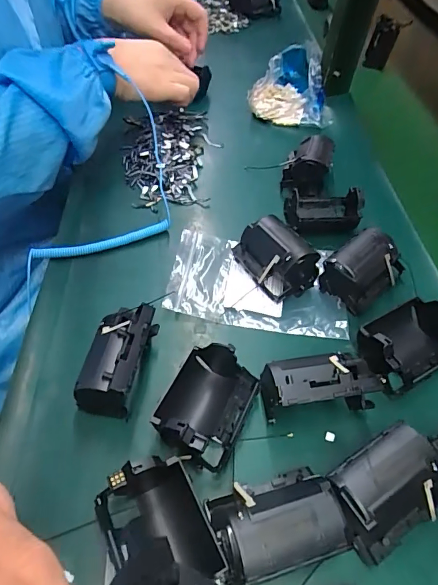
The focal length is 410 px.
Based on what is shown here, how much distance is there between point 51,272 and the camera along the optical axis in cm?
37.1

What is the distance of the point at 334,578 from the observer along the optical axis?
0.23 meters

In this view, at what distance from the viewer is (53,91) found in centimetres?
38.4

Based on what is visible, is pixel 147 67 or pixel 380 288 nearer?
pixel 380 288

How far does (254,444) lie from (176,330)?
11.0 cm

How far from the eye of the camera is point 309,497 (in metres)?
0.22

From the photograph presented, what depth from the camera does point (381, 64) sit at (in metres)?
0.74

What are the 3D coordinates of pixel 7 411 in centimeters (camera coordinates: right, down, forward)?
(-14.3, 8.1, 27.6)

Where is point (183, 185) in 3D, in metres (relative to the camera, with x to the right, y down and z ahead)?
(-0.039, -0.118, 0.455)

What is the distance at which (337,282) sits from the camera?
35.8cm

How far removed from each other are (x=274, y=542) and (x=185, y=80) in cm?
45.9

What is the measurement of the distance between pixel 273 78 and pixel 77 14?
10.94 inches

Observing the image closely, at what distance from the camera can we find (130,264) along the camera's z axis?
0.39 metres

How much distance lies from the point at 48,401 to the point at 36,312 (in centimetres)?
8.2

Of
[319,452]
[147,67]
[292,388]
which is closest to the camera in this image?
[292,388]

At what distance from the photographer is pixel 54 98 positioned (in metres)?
0.39

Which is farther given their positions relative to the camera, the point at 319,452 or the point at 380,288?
the point at 380,288

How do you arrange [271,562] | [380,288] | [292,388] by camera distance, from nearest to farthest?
1. [271,562]
2. [292,388]
3. [380,288]

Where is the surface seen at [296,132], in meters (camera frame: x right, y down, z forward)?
(0.104, -0.214, 0.553)

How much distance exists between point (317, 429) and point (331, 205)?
0.825ft

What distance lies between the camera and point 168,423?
0.24 metres

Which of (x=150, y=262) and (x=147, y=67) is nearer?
(x=150, y=262)

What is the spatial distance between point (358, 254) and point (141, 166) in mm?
264
